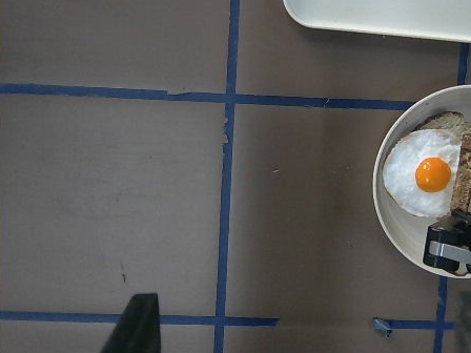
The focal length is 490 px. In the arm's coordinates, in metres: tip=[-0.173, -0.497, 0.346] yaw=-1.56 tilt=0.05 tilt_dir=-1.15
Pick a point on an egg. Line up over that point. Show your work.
Egg: at (421, 166)
Spot straight below the gripper: (263, 156)
Offset right in the image ≈ 0.157 m
Offset up in the image ≈ -0.009 m
Image right, in the arm's axes = (cos(yaw), sin(yaw)) = (cos(-1.56), sin(-1.56)) = (0.011, -1.000)
Image up, in the arm's axes = (-sin(yaw), cos(yaw)) = (1.000, 0.011)
Move = offset right × image right + offset up × image up = 0.157 × (0.011, -1.000) + (-0.009) × (1.000, 0.011) = (-0.007, -0.157) m
Target = tip + move = (-0.173, -0.497) + (-0.007, -0.157) = (-0.180, -0.654) m
Distance to move = √((-0.007)² + (-0.157)²) = 0.157 m
Lined up to begin with (within 0.02 m)? 0.157 ≥ 0.02, so no
